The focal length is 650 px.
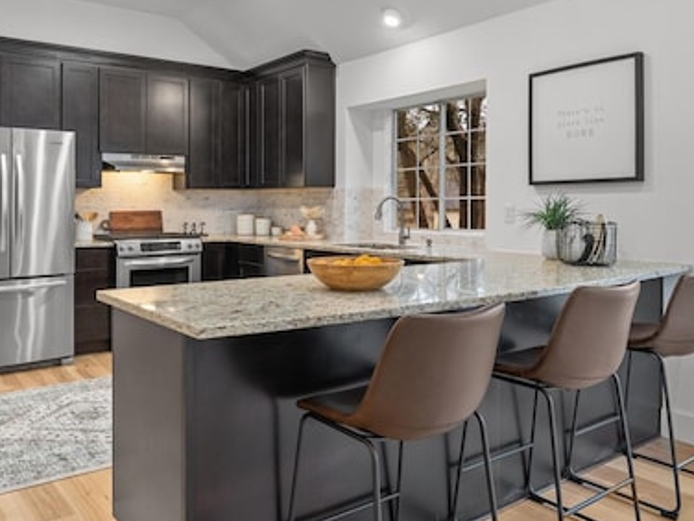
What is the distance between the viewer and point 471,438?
2.49 m

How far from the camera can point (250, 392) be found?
1844mm

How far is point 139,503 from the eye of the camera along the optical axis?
6.58 ft

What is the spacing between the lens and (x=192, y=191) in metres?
6.19

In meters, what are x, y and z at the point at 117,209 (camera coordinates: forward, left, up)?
(5.77, 2.08, 0.46)

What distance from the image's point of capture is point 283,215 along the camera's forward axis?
20.2 ft

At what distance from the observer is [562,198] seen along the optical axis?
3758 millimetres

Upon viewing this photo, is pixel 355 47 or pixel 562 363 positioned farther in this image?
pixel 355 47

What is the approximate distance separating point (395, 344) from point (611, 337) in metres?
1.00

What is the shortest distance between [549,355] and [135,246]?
3.73 m

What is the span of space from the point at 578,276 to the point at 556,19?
1.79 meters

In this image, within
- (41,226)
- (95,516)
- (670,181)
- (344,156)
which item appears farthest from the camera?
(344,156)

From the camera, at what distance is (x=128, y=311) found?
6.38ft

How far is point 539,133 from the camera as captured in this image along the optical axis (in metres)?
3.86

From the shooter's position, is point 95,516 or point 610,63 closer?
point 95,516

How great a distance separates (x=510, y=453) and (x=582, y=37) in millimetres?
2387

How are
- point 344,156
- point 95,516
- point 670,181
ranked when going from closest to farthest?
point 95,516
point 670,181
point 344,156

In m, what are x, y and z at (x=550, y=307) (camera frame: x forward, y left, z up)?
(2.81, -0.87, -0.20)

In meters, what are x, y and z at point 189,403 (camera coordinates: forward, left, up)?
(1.70, 0.42, -0.37)

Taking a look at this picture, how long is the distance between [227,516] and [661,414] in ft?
8.35

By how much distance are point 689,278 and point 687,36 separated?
4.25 feet

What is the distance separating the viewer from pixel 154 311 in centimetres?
175

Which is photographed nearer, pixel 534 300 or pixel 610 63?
pixel 534 300
